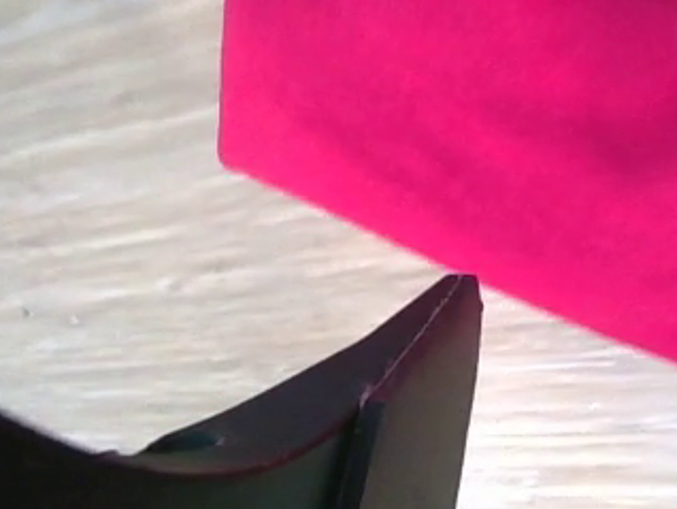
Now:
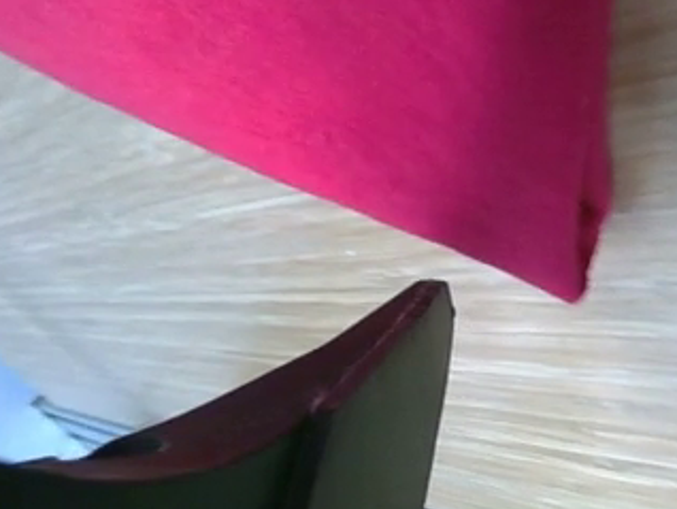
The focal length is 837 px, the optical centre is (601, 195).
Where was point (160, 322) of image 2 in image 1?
hidden
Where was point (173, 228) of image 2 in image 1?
hidden
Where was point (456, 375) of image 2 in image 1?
[631, 500]
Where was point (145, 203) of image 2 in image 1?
hidden
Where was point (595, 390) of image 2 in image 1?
out of view
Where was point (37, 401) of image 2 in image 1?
out of view
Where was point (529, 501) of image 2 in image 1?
out of view
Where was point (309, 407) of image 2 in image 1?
on the gripper
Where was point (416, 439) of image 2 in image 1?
on the gripper
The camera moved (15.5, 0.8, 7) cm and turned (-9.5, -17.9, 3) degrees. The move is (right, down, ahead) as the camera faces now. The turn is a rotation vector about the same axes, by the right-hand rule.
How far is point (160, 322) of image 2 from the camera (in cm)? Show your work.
Same point in image 1: hidden, so can't triangulate
Depth by eye: about 35.2 cm
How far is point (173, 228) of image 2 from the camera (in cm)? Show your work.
Same point in image 1: hidden, so can't triangulate
Depth by eye: about 26.5 cm
